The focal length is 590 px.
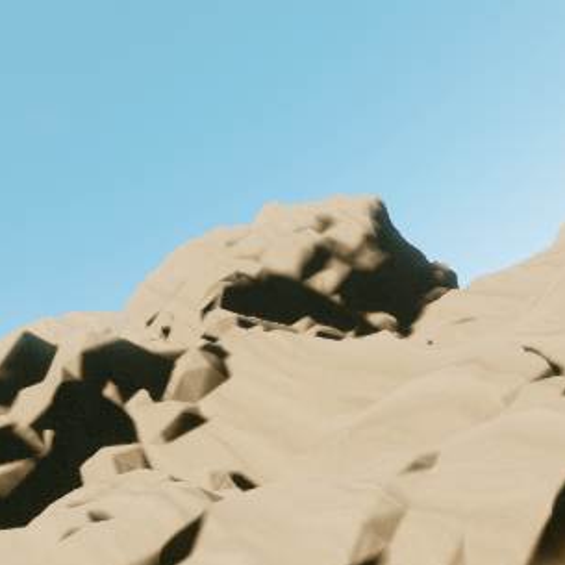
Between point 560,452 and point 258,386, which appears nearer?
point 560,452

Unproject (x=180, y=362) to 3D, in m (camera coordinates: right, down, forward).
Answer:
(-2.66, 2.08, 14.93)

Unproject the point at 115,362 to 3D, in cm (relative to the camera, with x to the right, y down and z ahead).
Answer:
(-429, 206, 1464)

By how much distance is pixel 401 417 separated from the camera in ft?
35.6

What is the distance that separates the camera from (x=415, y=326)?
21722 mm

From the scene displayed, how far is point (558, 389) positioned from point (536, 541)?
12.2 ft

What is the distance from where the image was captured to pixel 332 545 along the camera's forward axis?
680 cm

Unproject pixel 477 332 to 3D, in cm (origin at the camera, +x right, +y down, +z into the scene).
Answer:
(613, 168, 2005)

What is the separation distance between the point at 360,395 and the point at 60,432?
23.2 feet

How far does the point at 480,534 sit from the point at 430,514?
0.66 m

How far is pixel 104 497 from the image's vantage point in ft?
35.8

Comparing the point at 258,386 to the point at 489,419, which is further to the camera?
the point at 258,386

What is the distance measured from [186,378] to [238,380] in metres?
1.31

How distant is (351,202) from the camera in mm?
27779

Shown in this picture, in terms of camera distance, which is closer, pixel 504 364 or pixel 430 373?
pixel 504 364

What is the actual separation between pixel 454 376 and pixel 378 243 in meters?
15.5

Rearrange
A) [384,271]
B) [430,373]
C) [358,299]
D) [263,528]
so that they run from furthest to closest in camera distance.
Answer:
[384,271] > [358,299] > [430,373] > [263,528]

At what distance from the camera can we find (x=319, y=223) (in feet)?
86.5

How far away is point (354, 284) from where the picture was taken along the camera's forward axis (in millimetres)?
23317

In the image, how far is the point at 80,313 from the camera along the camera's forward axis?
31.6 metres

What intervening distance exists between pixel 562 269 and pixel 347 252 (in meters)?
7.32

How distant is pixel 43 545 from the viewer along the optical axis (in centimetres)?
875

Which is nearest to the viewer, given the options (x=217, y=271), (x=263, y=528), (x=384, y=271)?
(x=263, y=528)
